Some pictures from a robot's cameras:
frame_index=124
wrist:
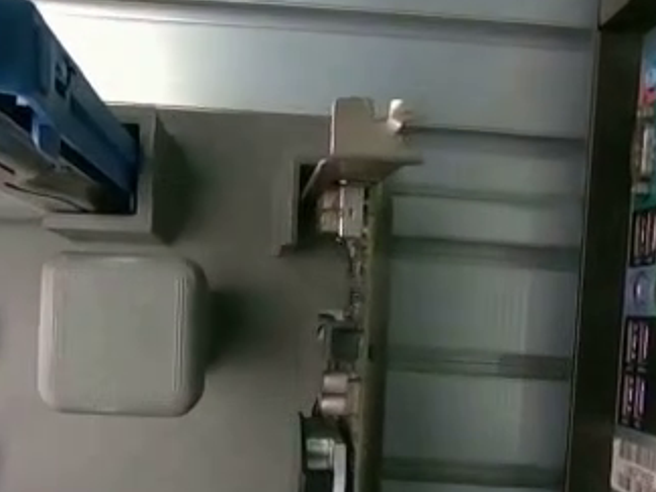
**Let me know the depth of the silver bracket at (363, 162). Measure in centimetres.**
17.2cm or so.

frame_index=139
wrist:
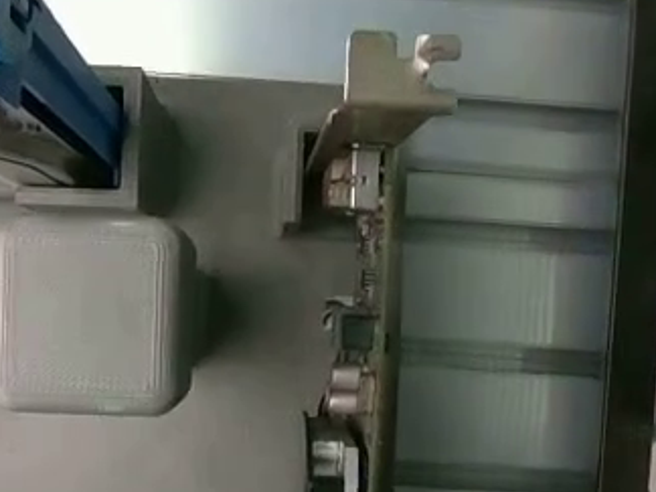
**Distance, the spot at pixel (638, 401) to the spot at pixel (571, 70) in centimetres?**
Best guess: 10.8cm.

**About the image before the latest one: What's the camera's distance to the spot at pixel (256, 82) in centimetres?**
I'd estimate 29.2cm.

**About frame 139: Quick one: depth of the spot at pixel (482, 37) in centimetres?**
26.9cm.

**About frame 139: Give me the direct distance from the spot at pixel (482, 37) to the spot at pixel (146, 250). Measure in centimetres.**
18.6cm

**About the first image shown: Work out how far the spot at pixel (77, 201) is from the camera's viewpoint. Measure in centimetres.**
Depth: 22.3cm.

